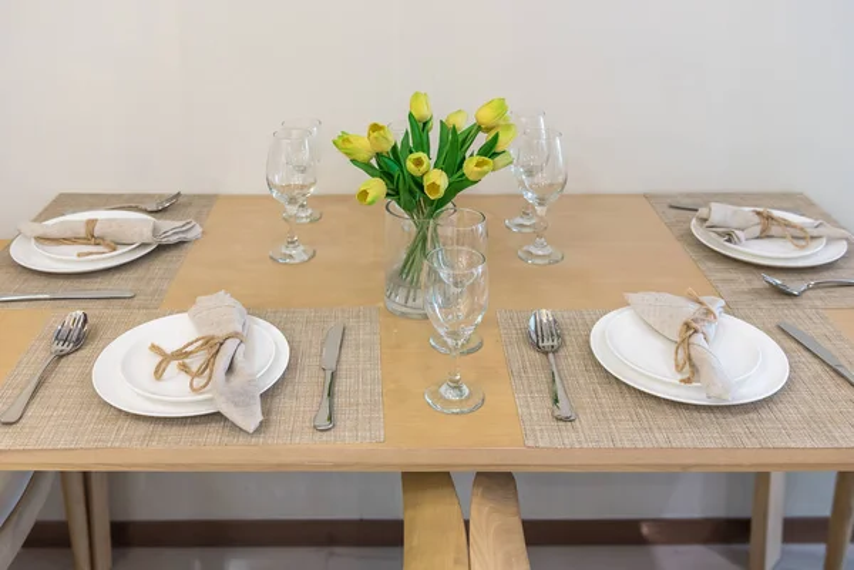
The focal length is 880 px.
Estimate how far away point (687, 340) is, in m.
1.12
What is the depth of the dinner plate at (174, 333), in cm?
107.9
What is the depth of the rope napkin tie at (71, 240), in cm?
141.1
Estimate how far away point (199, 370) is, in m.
1.11
